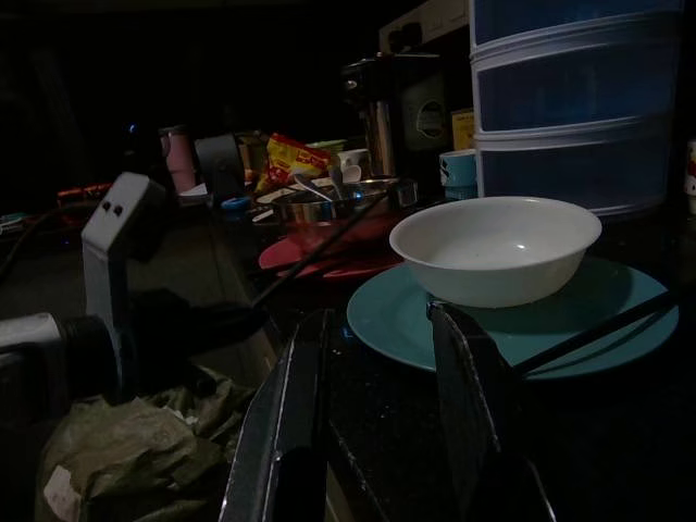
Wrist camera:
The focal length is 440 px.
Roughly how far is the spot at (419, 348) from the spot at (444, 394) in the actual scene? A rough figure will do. Roughly 0.19 meters
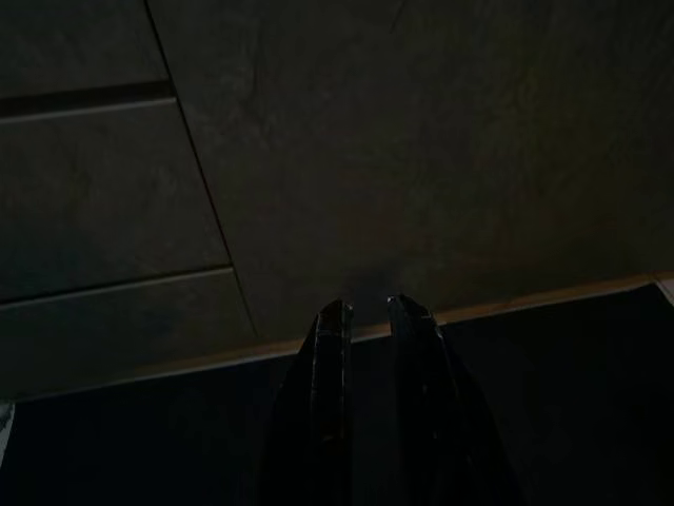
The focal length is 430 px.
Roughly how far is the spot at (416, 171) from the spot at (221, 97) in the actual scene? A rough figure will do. Roughly 0.23 meters
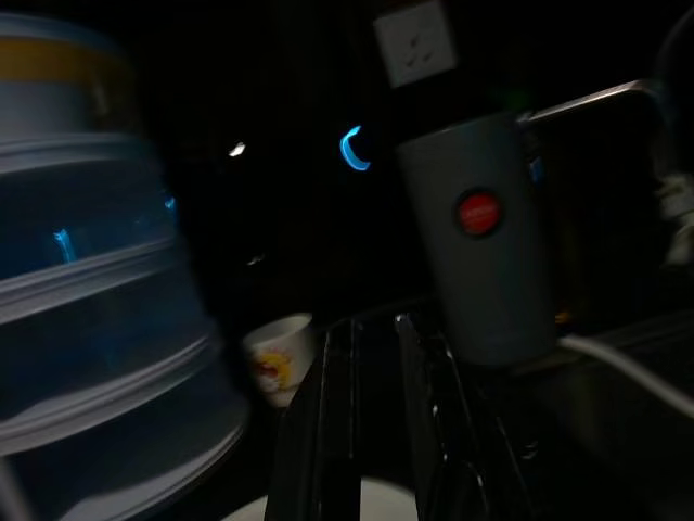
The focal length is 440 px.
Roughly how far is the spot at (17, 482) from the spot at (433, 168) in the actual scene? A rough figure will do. Roughly 0.44 meters
